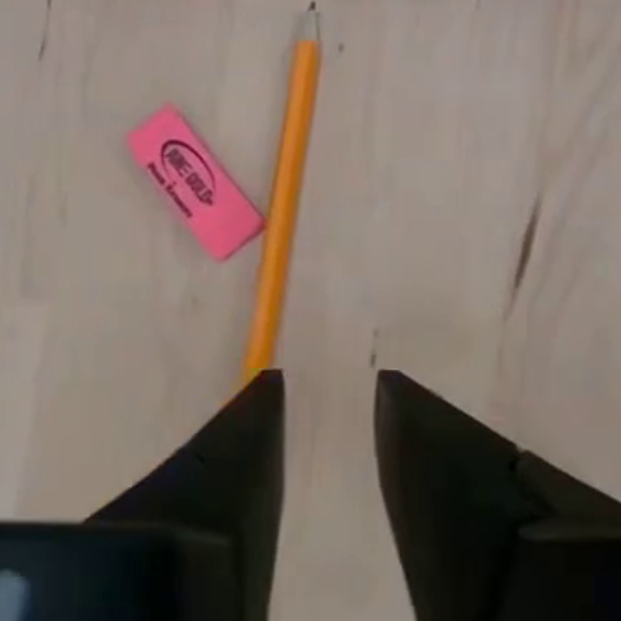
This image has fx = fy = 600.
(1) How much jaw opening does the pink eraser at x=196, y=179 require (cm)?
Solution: Looks like 1.9 centimetres.
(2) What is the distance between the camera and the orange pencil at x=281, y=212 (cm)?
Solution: 18.1 centimetres, roughly.
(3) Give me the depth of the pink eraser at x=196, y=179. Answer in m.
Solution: Roughly 0.185 metres.
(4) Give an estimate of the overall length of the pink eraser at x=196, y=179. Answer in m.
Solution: It's 0.050 metres long.
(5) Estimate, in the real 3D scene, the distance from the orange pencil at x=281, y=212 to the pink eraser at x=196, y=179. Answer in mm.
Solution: Close to 28 millimetres.
